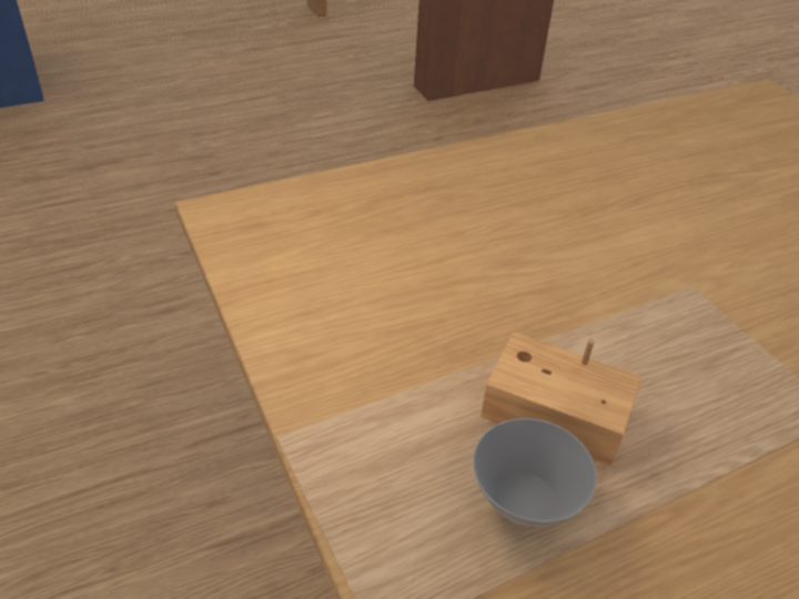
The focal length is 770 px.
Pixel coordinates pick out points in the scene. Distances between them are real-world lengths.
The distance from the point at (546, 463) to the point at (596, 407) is 8.4 centimetres.
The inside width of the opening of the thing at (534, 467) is 12.6 centimetres.
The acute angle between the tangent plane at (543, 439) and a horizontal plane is 64°.
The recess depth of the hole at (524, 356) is 1.4 centimetres.
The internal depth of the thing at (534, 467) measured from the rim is 5.7 centimetres.
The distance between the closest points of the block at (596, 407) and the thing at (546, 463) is 2.1 centimetres.
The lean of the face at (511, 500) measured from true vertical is 90°.
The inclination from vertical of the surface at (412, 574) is 90°.
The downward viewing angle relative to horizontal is 42°.
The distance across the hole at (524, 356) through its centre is 1.9 centimetres.
